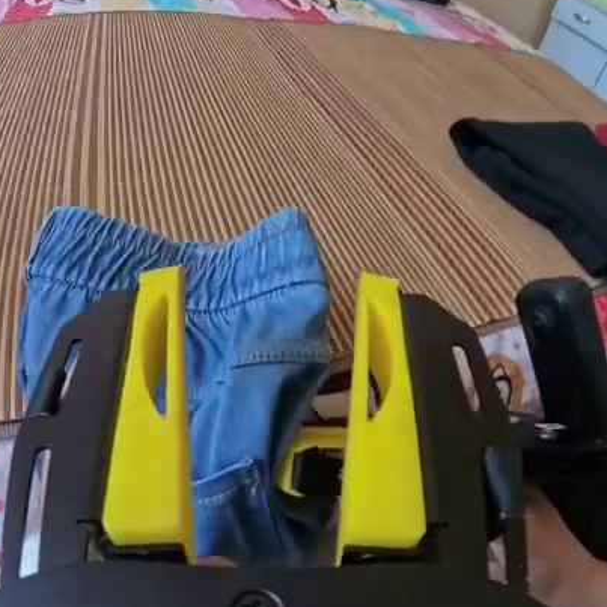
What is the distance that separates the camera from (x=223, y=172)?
422mm

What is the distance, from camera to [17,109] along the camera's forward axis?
0.43m

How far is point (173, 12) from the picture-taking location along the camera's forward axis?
734mm

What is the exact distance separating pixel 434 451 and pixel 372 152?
1.628 ft

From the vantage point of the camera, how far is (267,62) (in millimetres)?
645

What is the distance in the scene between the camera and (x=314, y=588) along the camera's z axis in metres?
0.05

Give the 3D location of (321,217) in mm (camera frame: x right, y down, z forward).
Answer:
(18, -84, 407)

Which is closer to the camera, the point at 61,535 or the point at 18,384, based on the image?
the point at 61,535

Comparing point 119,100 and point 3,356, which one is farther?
point 119,100

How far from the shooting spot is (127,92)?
0.49m

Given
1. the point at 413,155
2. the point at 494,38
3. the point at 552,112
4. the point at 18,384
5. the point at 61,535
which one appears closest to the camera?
the point at 61,535

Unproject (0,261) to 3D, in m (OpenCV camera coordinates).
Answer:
(-0.246, -0.032, 0.289)

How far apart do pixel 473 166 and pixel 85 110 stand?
0.52 meters

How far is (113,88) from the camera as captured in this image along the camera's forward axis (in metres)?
0.50

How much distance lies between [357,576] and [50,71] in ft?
2.30

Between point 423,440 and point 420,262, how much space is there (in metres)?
0.34

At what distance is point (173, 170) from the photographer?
0.41 meters

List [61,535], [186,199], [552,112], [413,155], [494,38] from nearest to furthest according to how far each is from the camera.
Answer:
[61,535] → [186,199] → [413,155] → [552,112] → [494,38]

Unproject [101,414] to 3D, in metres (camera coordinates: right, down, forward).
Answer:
(-0.039, 0.022, 0.076)

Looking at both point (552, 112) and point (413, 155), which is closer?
point (413, 155)

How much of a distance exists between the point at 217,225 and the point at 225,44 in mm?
501

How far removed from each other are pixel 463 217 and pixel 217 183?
27.7cm

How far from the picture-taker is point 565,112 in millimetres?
844
